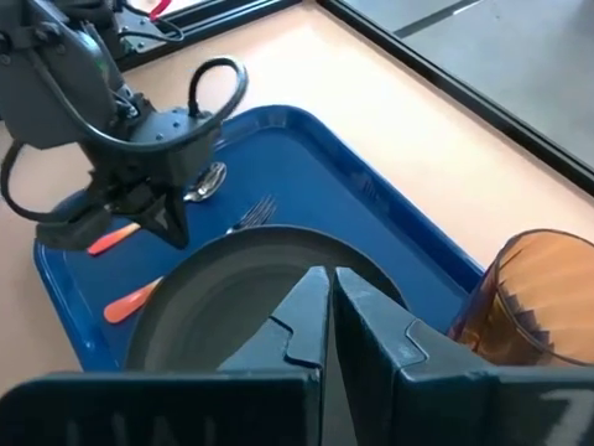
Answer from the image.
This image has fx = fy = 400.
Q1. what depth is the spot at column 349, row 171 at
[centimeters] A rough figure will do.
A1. 50cm.

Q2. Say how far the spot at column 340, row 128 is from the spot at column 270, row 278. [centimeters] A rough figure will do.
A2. 25cm.

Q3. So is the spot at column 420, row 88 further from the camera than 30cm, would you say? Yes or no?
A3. Yes.

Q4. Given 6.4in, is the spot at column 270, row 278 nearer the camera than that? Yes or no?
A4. No.

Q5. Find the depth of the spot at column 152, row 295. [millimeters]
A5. 366mm.

